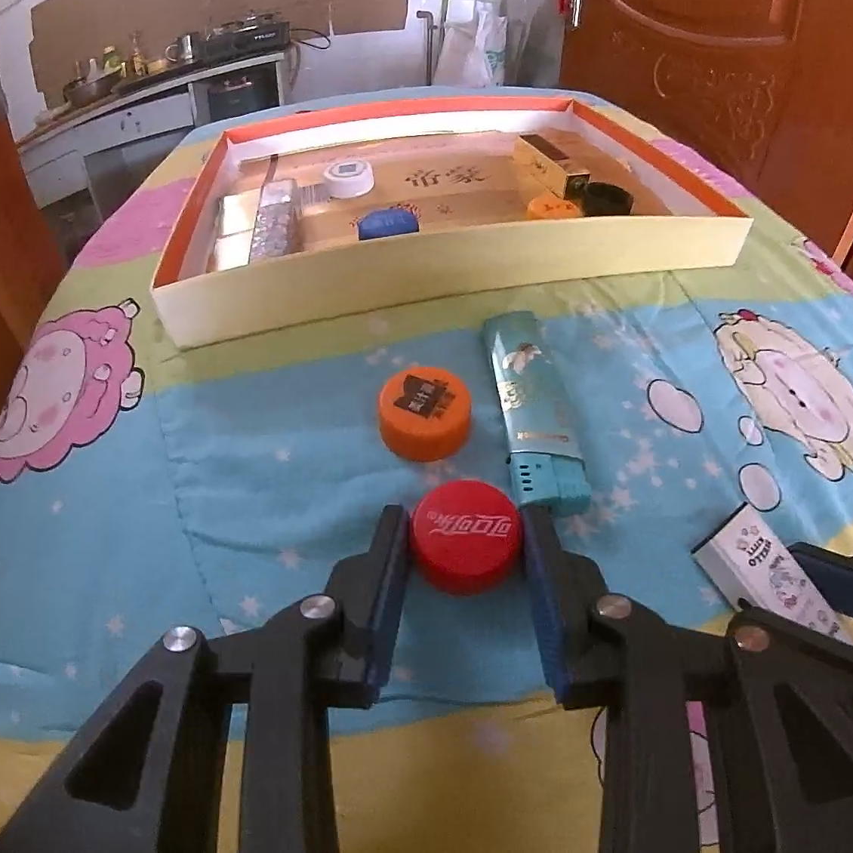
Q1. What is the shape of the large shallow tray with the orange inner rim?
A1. The tray is rectangular.

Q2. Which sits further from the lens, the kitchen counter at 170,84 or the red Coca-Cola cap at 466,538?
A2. kitchen counter

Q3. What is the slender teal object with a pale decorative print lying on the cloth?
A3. It is a lighter.

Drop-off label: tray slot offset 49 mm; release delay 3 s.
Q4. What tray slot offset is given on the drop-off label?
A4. 49 mm

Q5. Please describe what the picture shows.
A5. A black gripper holds a red bottle cap above a colourful cartoon-print cloth, with an orange cap, a teal lighter and a shallow open box of small items nearby and a kitchen counter in the background.

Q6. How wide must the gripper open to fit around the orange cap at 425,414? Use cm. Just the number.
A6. 2.8

